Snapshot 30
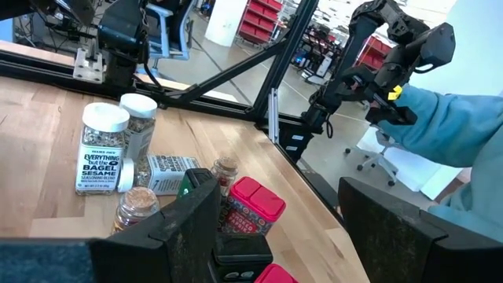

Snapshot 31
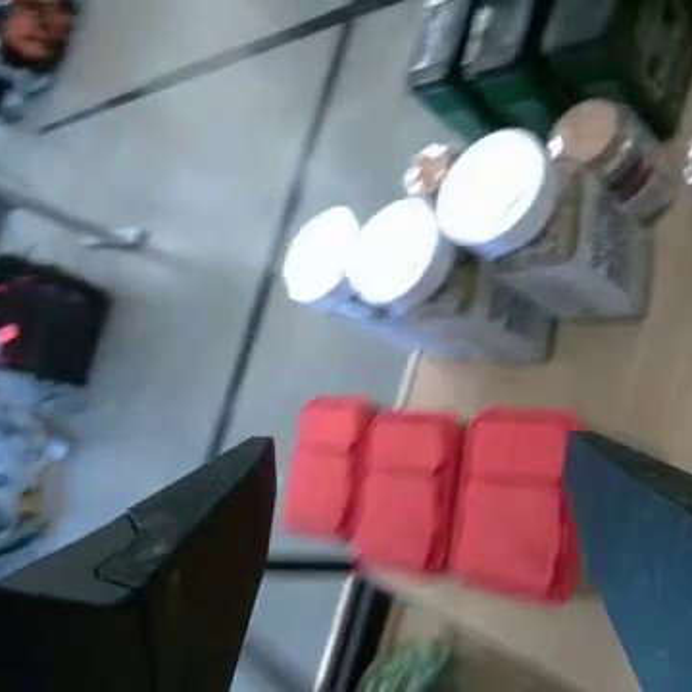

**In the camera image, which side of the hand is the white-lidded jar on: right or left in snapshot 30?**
Left.

